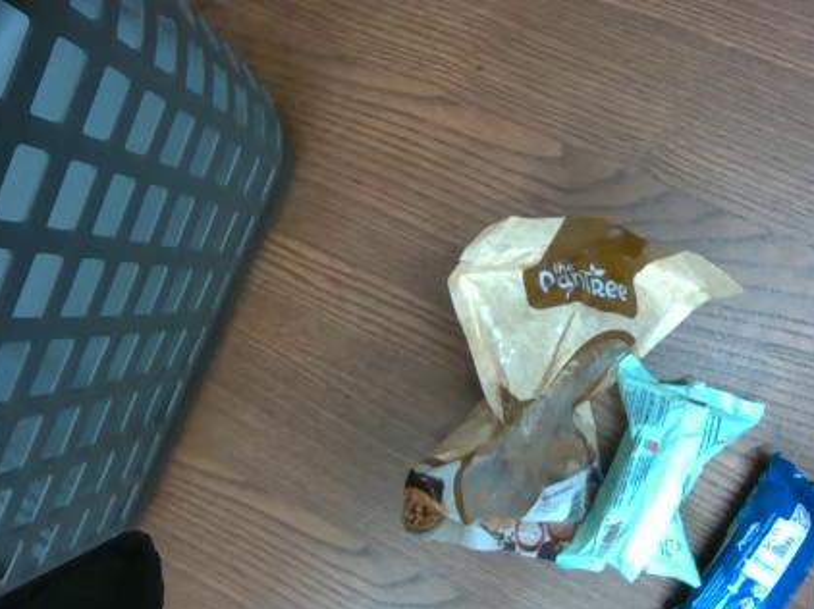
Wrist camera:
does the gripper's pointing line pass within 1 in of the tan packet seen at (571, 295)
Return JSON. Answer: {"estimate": false}
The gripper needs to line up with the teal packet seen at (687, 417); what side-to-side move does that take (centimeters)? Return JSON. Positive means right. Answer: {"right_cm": 10.9}
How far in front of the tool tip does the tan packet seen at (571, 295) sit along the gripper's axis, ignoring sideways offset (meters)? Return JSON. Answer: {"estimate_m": 0.222}
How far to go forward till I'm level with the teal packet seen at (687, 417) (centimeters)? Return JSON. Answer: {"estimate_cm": 21.4}
